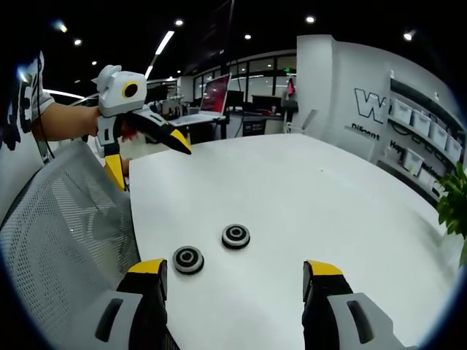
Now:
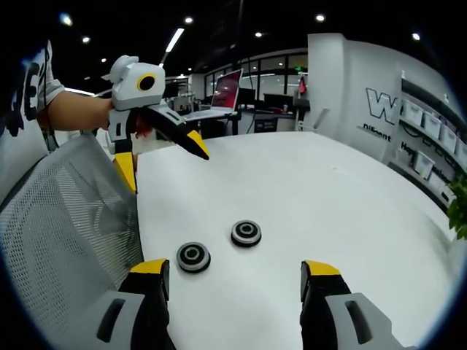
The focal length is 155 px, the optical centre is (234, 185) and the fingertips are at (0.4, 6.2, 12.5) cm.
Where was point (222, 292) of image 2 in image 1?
[216, 292]
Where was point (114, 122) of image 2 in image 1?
[102, 128]
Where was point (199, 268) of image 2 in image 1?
[194, 269]
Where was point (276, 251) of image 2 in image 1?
[265, 253]
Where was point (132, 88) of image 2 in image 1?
[117, 96]
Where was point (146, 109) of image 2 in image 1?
[130, 114]
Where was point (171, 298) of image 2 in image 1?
[169, 298]
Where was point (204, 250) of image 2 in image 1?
[198, 253]
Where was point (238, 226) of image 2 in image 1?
[228, 230]
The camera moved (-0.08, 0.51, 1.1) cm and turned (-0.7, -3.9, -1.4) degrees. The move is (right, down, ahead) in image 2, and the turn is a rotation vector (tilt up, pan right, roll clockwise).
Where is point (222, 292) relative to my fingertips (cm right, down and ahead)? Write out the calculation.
In image 1: (216, 292)
Lens distortion: too large to triangulate
Depth ≈ 14.7 cm
Right of the camera ≈ -1.5 cm
Down from the camera ≈ 12.4 cm
From the fingertips = (right, down, depth) − fingertips = (-1.5, 12.4, 14.7) − (0.4, 6.2, 12.5) = (-1.9, 6.2, 2.2) cm
Is that point where the fingertips would close? no
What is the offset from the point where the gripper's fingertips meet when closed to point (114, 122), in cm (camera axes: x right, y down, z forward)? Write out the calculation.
In image 1: (102, 128)
Lens distortion: too large to triangulate
Depth ≈ 14.4 cm
Right of the camera ≈ -15.9 cm
Down from the camera ≈ -8.4 cm
From the fingertips = (right, down, depth) − fingertips = (-15.9, -8.4, 14.4) − (0.4, 6.2, 12.5) = (-16.3, -14.6, 1.9) cm
Is that point where the fingertips would close? no
